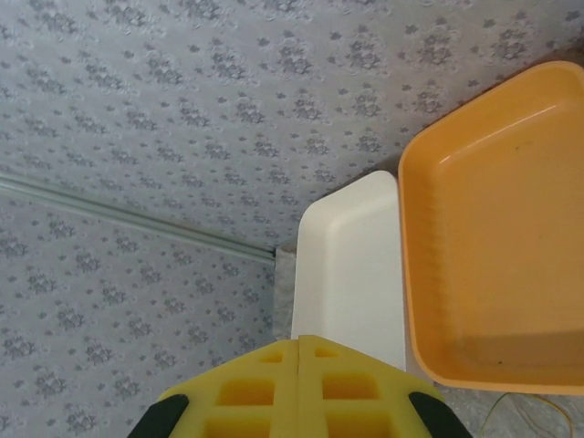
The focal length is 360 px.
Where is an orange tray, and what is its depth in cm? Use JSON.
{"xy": [491, 178], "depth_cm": 49.3}
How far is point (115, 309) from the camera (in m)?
0.734
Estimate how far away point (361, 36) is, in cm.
41.9
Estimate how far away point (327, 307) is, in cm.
69.9
